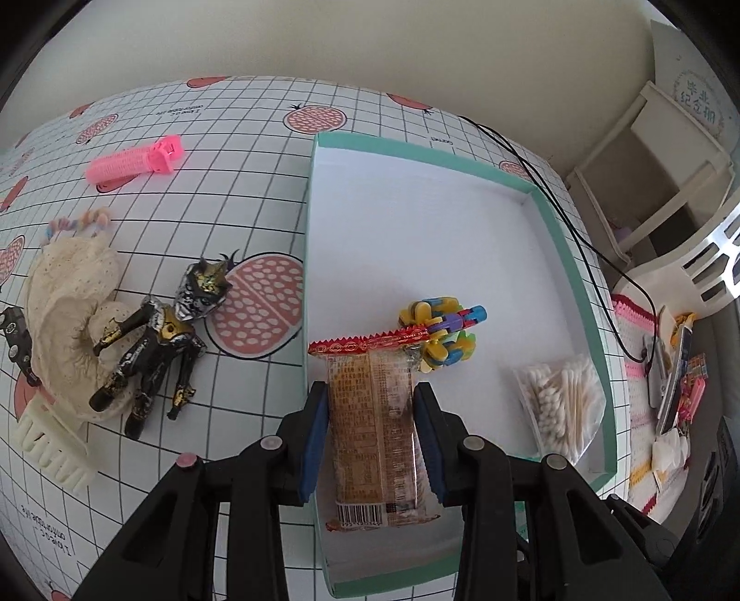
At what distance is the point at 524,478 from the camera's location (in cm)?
6.3

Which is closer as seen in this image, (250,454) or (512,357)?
(250,454)

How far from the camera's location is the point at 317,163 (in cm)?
20.3

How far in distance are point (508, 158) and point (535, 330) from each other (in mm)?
261

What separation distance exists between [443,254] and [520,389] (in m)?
0.11

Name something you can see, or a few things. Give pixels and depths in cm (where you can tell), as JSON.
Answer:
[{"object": "teal-rimmed tray", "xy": [562, 241], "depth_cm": 22.3}, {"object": "brown biscuit packet", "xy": [376, 430], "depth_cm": 11.1}, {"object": "cream cloth", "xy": [65, 305]}, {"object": "white comb", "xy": [51, 444]}, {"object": "pink hair clip", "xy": [134, 160]}]

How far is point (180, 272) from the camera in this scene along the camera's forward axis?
14.9 centimetres

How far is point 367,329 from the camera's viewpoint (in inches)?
6.42

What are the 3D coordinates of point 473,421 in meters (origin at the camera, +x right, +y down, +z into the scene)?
(0.064, 0.063, 0.158)

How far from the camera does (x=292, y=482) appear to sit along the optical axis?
0.216 ft

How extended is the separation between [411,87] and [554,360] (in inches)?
16.52

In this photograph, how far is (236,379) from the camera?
0.14m

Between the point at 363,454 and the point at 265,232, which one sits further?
the point at 265,232

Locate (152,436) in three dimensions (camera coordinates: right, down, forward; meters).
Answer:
(-0.117, 0.064, 0.111)

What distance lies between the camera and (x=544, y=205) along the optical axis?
0.24 m

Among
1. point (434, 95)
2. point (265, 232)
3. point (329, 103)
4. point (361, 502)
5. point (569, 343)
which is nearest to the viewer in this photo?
point (361, 502)

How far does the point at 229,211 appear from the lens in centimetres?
17.3

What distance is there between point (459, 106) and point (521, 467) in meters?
0.49
